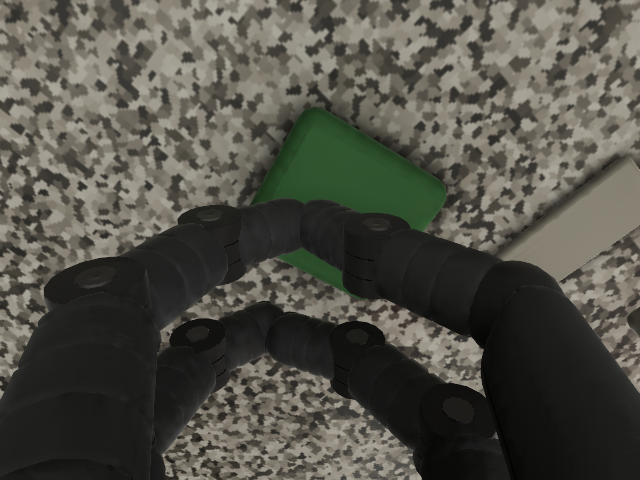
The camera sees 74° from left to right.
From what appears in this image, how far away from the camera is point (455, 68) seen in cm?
17.7

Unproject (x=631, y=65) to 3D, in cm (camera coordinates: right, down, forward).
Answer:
(12.9, -7.2, 17.6)

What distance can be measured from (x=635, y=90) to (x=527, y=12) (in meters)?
0.06

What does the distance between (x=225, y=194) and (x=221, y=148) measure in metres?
0.02

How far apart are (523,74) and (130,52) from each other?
0.16 m

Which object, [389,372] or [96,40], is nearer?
[389,372]

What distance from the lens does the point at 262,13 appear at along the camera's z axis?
0.556 ft

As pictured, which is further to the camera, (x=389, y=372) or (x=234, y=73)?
(x=234, y=73)

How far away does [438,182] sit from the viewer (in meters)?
0.18

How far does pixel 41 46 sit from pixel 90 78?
21 mm

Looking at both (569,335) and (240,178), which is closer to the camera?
(569,335)

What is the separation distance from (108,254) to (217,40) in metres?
0.12

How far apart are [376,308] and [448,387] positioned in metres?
0.13

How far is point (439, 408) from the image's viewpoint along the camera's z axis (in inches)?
3.84

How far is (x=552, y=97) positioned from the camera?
0.18 m

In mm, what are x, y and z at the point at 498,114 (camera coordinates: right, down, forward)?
(78, -55, 185)

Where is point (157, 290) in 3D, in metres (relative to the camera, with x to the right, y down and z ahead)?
(-0.032, 0.010, 0.084)

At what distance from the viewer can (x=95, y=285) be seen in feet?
0.25

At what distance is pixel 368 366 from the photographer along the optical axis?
112mm

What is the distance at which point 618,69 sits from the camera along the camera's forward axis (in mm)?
176

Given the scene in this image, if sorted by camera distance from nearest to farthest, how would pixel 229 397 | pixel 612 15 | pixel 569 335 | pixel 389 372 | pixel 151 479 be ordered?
pixel 569 335 → pixel 151 479 → pixel 389 372 → pixel 612 15 → pixel 229 397

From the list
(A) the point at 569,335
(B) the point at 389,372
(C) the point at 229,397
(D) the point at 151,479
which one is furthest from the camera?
(C) the point at 229,397

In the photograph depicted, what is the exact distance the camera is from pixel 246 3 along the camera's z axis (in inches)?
6.61
